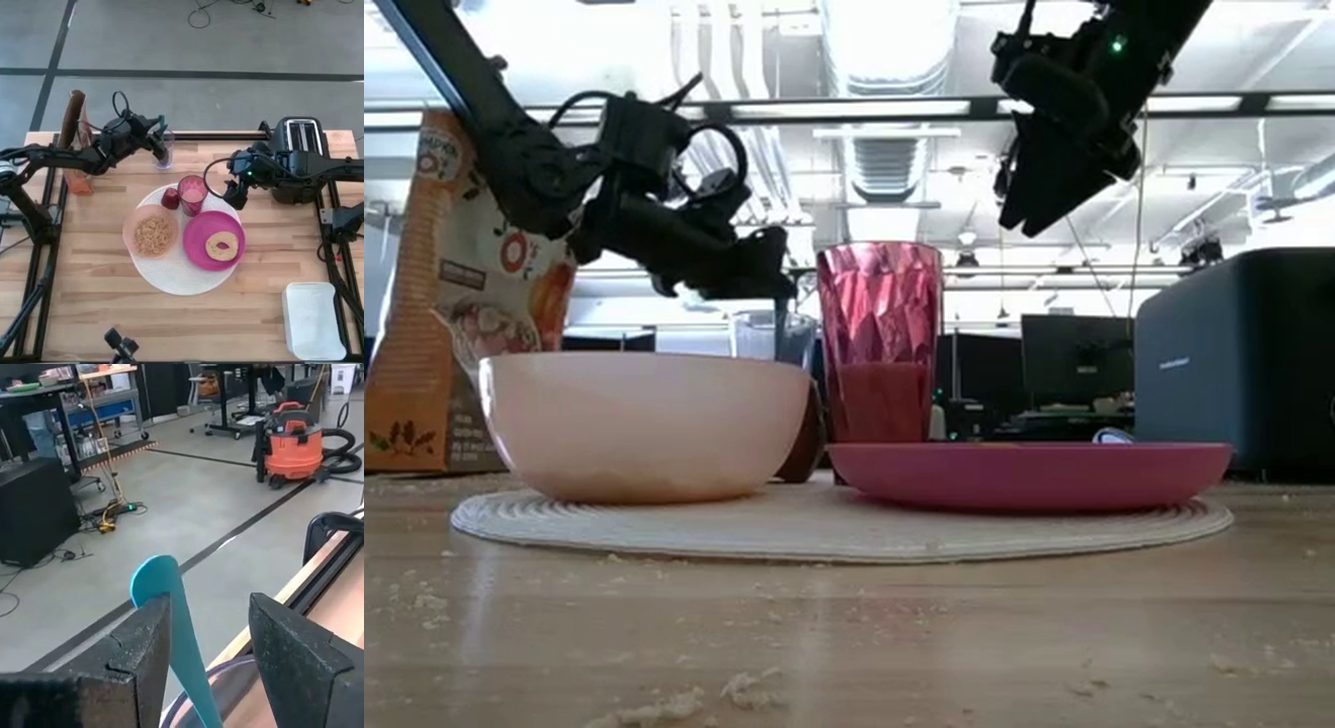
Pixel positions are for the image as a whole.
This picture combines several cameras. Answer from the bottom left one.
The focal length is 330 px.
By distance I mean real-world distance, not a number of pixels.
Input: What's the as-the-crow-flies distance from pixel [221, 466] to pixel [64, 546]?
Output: The distance is about 5.9 ft.
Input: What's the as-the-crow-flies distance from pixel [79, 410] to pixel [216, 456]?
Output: The distance is about 4.9 ft.
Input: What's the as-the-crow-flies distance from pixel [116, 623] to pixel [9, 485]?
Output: The distance is about 3.4 ft.
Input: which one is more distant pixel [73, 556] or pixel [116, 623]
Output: Looks like pixel [73, 556].
